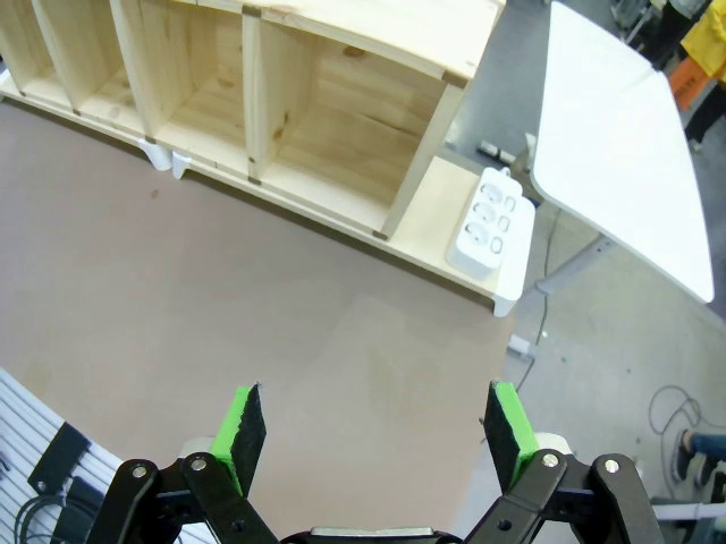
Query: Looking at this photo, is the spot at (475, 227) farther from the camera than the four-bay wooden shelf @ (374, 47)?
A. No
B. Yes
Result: B.
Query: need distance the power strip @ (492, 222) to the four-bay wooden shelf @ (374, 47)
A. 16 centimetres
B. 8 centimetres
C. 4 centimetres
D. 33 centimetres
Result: D.
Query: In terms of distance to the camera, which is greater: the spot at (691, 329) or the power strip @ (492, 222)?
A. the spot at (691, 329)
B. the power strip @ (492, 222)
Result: A.
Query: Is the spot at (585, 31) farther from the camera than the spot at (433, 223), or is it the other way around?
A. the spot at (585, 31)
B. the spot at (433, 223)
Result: A.
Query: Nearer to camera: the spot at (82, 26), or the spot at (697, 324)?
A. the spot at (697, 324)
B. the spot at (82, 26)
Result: B.
